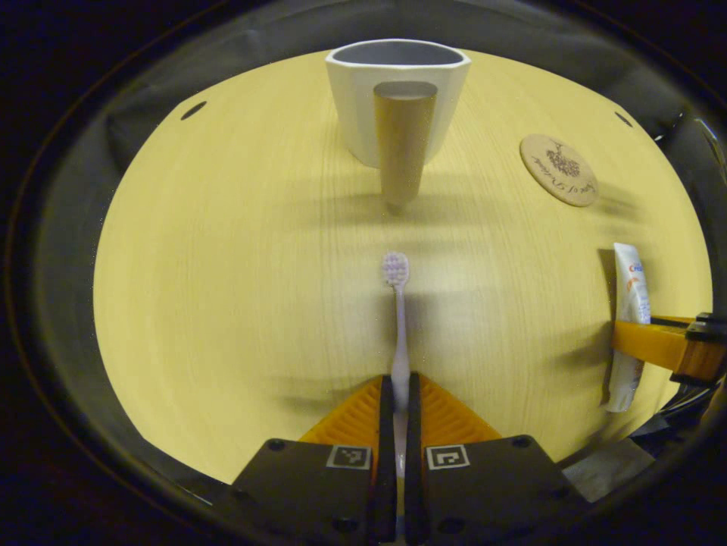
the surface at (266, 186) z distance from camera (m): 0.17
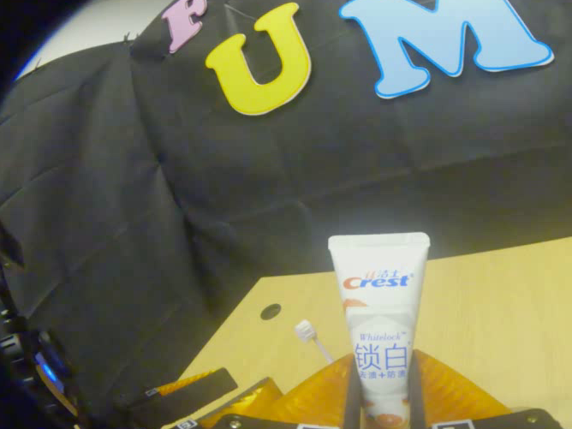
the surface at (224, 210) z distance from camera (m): 0.86
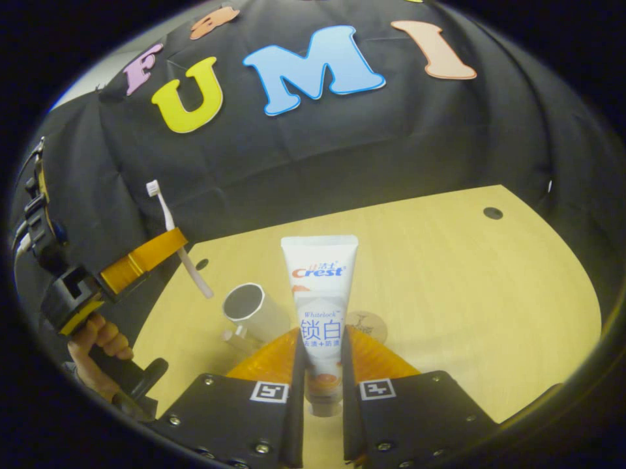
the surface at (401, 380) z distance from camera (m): 0.06
